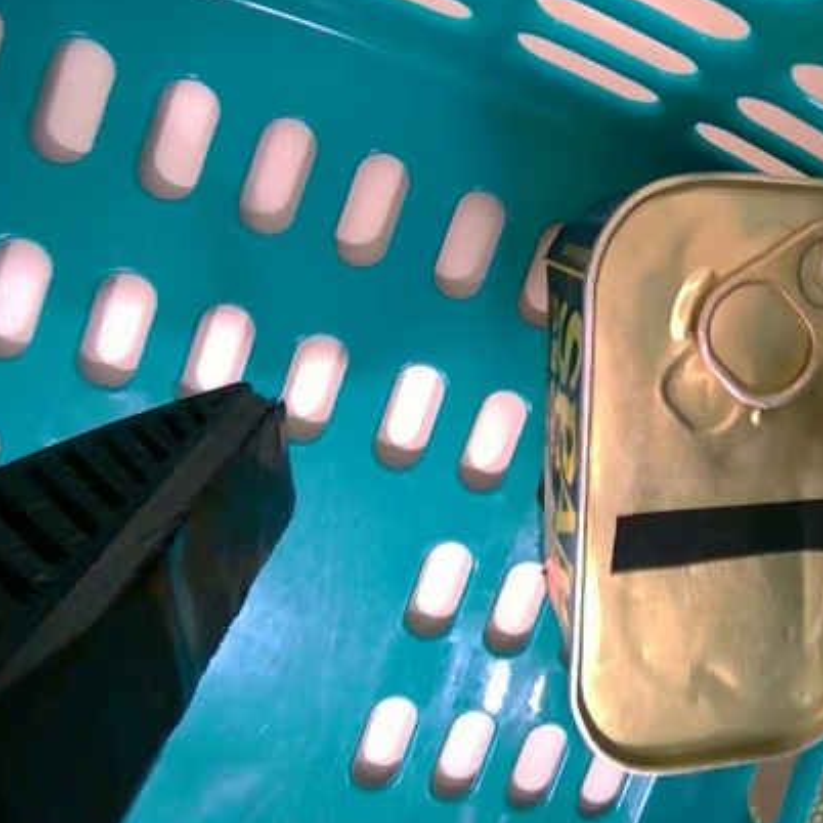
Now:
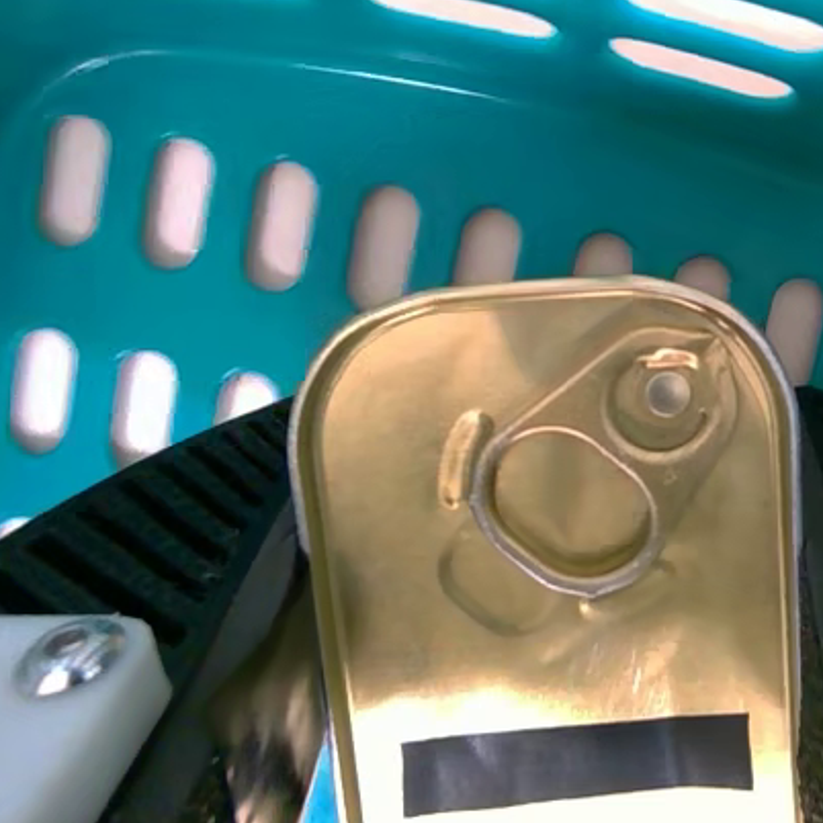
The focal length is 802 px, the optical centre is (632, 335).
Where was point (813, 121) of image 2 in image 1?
[670, 127]
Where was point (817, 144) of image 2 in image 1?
[668, 146]
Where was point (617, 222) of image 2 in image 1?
[493, 183]
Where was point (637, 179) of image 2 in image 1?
[516, 149]
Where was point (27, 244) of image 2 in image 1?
out of view
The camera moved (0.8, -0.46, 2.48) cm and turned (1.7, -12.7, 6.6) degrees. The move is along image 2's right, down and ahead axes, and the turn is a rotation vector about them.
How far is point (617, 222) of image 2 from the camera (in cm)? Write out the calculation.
In image 1: (493, 183)
Lens distortion: small
Corrected for the turn = (493, 183) rotated by (-1.7, 12.7, -6.6) degrees = (657, 216)
Shift in x = 657 - 617 = 40 px
Pixels from centre = 657 - 632 = 25 px
Depth = (focal length · move right - pixels from centre · move ahead) / shift = (802 · 0.8 - 25 · 2.48) / 40 = (641.6 - 62) / 40 = 579.6 / 40 = 14.5 cm
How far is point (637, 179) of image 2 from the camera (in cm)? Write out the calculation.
In image 1: (516, 149)
Lens distortion: small
Corrected for the turn = (516, 149) rotated by (-1.7, 12.7, -6.6) degrees = (676, 180)
Shift in x = 676 - 637 = 39 px
Pixels from centre = 676 - 632 = 44 px
Depth = (focal length · move right - pixels from centre · move ahead) / shift = (802 · 0.8 - 44 · 2.48) / 39 = (641.6 - 109.12) / 39 = 532.48 / 39 = 13.7 cm
